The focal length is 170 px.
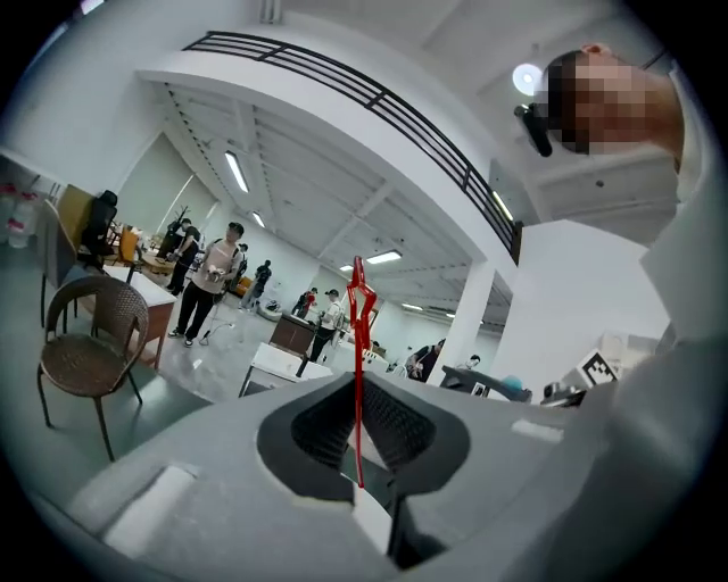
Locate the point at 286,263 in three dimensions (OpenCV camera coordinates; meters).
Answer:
(-2.155, -0.726, 4.750)

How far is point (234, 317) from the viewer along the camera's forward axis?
3346 mm

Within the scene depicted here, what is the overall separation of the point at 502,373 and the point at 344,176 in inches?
136.13

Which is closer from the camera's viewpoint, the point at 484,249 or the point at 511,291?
the point at 484,249

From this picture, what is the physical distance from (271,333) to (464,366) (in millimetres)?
3875

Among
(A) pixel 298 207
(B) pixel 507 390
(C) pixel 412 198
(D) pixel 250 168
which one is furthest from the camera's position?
(A) pixel 298 207

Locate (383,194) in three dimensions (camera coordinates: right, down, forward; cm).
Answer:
(27.1, -106.2, 180.4)

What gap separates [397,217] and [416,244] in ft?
2.385

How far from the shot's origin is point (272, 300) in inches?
181.36

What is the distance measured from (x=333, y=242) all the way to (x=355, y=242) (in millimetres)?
567

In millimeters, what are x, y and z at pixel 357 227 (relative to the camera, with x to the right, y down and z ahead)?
(-46, -1191, 3283)

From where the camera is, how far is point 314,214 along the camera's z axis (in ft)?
11.516

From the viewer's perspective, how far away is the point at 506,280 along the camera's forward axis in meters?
2.084

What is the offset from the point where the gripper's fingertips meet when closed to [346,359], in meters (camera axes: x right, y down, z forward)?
(-0.331, 1.641, 3.743)

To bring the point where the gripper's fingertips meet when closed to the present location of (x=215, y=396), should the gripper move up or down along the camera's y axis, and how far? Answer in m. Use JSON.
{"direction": "down", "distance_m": 1.018}

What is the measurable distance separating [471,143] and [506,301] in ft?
8.917

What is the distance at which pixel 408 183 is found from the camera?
1.436 m

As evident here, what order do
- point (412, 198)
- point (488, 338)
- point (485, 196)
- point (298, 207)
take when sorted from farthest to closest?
point (488, 338) → point (298, 207) → point (485, 196) → point (412, 198)

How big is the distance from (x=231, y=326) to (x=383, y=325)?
3.919 metres

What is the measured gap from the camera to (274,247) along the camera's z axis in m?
4.638

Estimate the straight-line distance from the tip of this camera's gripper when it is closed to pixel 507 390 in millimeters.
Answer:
1367

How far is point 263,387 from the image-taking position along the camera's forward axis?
1.265 metres

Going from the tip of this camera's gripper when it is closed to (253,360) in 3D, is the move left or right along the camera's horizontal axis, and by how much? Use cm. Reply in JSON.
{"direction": "left", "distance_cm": 74.5}

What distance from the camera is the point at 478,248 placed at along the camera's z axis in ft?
5.813

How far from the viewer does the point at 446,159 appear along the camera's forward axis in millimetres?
1769

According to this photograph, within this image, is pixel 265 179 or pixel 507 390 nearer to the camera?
pixel 507 390

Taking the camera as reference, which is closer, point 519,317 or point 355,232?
point 519,317
